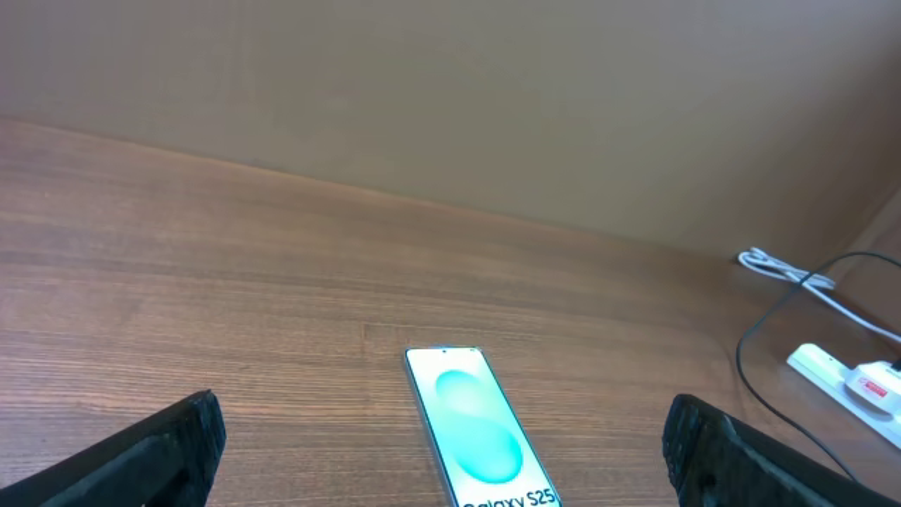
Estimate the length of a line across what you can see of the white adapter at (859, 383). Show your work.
True span ≈ 5.8 cm
Endpoints: (843, 404), (876, 362)
Span in the image = √((876 − 843)² + (404 − 362)²) = 53 px
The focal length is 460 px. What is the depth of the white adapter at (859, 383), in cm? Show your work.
Distance = focal length × true span ÷ span in the image = 460 × 5.8 ÷ 53 = 50.3 cm
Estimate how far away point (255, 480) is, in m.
0.246
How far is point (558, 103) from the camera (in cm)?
61.4
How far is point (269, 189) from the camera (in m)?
0.533
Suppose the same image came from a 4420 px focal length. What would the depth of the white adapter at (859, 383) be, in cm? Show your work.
Distance = focal length × true span ÷ span in the image = 4420 × 5.8 ÷ 53 = 483.7 cm
